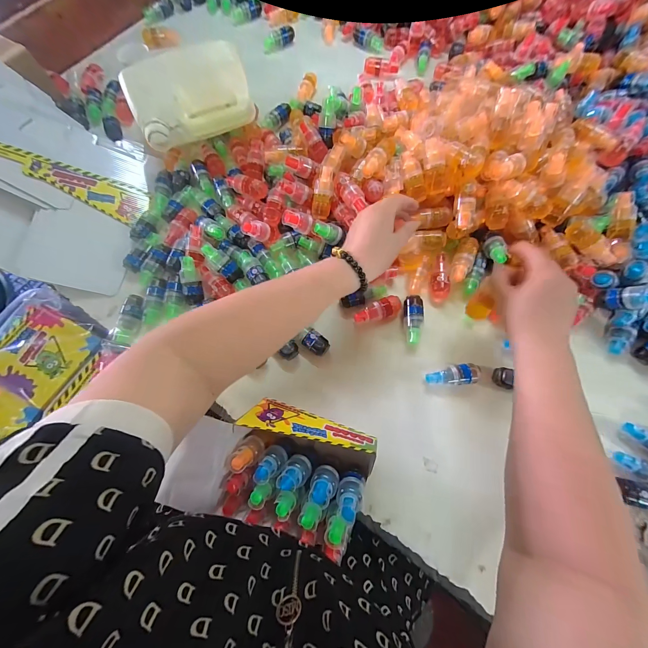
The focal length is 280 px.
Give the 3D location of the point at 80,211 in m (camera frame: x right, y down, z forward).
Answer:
(-0.419, -0.194, 0.490)

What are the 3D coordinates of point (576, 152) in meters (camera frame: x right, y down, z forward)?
(0.364, -0.247, 0.411)

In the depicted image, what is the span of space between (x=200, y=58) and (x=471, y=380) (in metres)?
0.633

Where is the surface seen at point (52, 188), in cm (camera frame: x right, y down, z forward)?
(-45.3, -22.6, 47.5)

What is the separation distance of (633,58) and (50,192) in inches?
43.94

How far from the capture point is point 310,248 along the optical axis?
0.474 m

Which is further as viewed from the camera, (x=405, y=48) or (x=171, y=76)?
(x=405, y=48)

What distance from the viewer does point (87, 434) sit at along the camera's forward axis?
172mm

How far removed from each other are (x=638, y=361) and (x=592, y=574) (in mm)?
374

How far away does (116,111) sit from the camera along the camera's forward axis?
583 mm

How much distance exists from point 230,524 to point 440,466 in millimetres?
283

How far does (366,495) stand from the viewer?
0.385m

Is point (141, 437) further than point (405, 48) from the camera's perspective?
No

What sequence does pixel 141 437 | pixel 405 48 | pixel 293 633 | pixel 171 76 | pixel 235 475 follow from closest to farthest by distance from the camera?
pixel 141 437 < pixel 293 633 < pixel 235 475 < pixel 171 76 < pixel 405 48

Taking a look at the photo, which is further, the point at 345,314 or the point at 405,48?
the point at 405,48

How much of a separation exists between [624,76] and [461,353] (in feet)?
2.184

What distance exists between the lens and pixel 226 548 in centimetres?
23.2

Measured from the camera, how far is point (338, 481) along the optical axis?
33.3 centimetres

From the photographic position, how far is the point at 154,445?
0.639ft

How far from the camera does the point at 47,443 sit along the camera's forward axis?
0.161 metres

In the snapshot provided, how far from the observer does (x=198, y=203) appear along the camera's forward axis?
0.514 m

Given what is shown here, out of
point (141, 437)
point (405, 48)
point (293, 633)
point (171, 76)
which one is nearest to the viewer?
point (141, 437)

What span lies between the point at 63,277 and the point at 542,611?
0.715 meters
